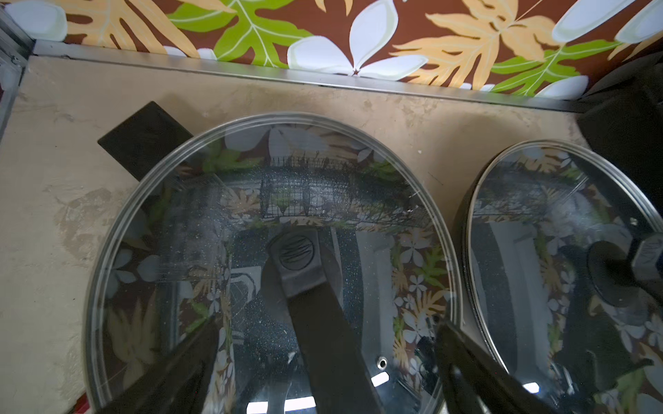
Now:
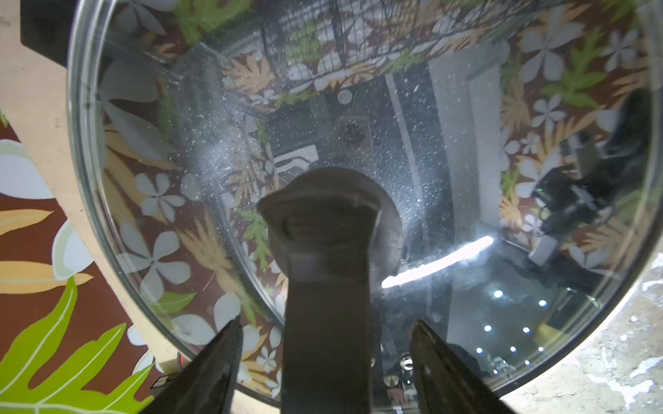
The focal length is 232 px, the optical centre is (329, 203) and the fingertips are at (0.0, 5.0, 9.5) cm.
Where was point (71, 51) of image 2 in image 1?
[152, 170]
